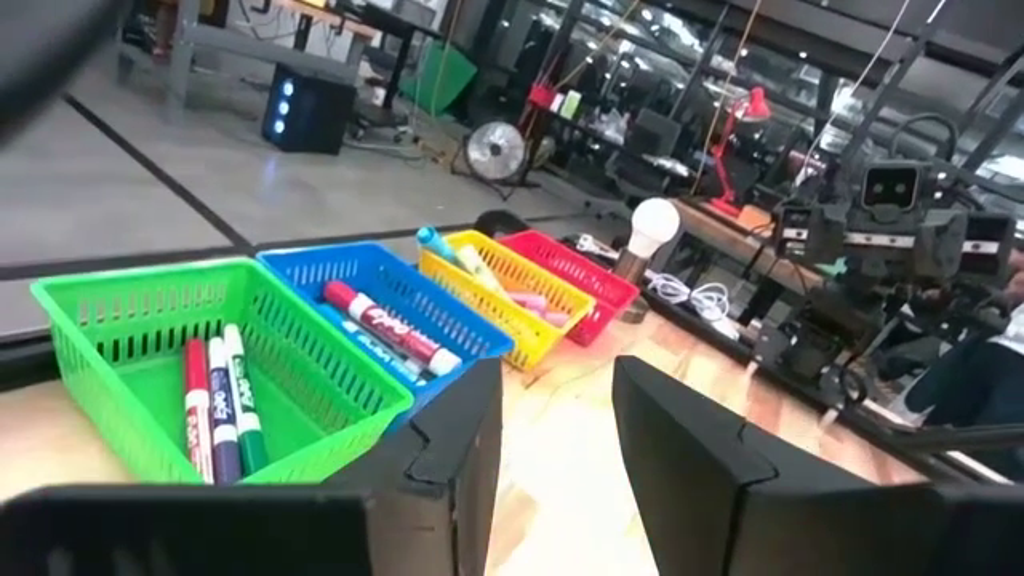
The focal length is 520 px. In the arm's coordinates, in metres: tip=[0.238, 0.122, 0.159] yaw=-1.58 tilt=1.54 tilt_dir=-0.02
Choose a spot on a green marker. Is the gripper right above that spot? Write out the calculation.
Green marker: at (250, 432)
Going straight down, the gripper lands: below the picture
Gap right in the picture ≈ -0.099 m
Gap up in the picture ≈ 0.125 m
Picture right, in the arm's axes = (cos(yaw), sin(yaw)) = (cos(-1.58), sin(-1.58)) = (-0.009, -1.000)
Picture up, in the arm's axes = (-sin(yaw), cos(yaw)) = (1.000, -0.009)
Move = gap right · picture right + gap up · picture up = -0.099 · (-0.009, -1.000) + 0.125 · (1.000, -0.009) = (0.126, 0.098) m
New position = tip + move = (0.238, 0.122) + (0.126, 0.098) = (0.364, 0.220) m
Length of the move = √(0.126² + 0.098²) = 0.160 m
Lined up (within 0.02 m)? 0.160 ≥ 0.02, so no
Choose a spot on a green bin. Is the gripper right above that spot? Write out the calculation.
Green bin: at (125, 312)
Going straight down, the gripper lands: below the picture
Gap right in the picture ≈ -0.184 m
Gap up in the picture ≈ 0.154 m
Picture right, in the arm's axes = (cos(yaw), sin(yaw)) = (cos(-1.58), sin(-1.58)) = (-0.009, -1.000)
Picture up, in the arm's axes = (-sin(yaw), cos(yaw)) = (1.000, -0.009)
Move = gap right · picture right + gap up · picture up = -0.184 · (-0.009, -1.000) + 0.154 · (1.000, -0.009) = (0.156, 0.183) m
New position = tip + move = (0.238, 0.122) + (0.156, 0.183) = (0.394, 0.305) m
Length of the move = √(0.156² + 0.183²) = 0.240 m
Lined up (within 0.02 m)? 0.240 ≥ 0.02, so no
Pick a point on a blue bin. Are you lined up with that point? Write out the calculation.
Blue bin: at (360, 263)
Going straight down, the gripper lands: below the picture
Gap right in the picture ≈ -0.099 m
Gap up in the picture ≈ 0.295 m
Picture right, in the arm's axes = (cos(yaw), sin(yaw)) = (cos(-1.58), sin(-1.58)) = (-0.009, -1.000)
Picture up, in the arm's axes = (-sin(yaw), cos(yaw)) = (1.000, -0.009)
Move = gap right · picture right + gap up · picture up = -0.099 · (-0.009, -1.000) + 0.295 · (1.000, -0.009) = (0.296, 0.096) m
New position = tip + move = (0.238, 0.122) + (0.296, 0.096) = (0.534, 0.218) m
Length of the move = √(0.296² + 0.096²) = 0.311 m
Lined up (within 0.02 m)? 0.311 ≥ 0.02, so no
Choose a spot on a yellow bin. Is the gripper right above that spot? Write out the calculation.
Yellow bin: at (520, 274)
Going straight down, the gripper lands: below the picture
Gap right in the picture ≈ 0.039 m
Gap up in the picture ≈ 0.409 m
Picture right, in the arm's axes = (cos(yaw), sin(yaw)) = (cos(-1.58), sin(-1.58)) = (-0.009, -1.000)
Picture up, in the arm's axes = (-sin(yaw), cos(yaw)) = (1.000, -0.009)
Move = gap right · picture right + gap up · picture up = 0.039 · (-0.009, -1.000) + 0.409 · (1.000, -0.009) = (0.409, -0.043) m
New position = tip + move = (0.238, 0.122) + (0.409, -0.043) = (0.647, 0.079) m
Length of the move = √(0.409² + (-0.043)²) = 0.411 m
Lined up (within 0.02 m)? 0.411 ≥ 0.02, so no
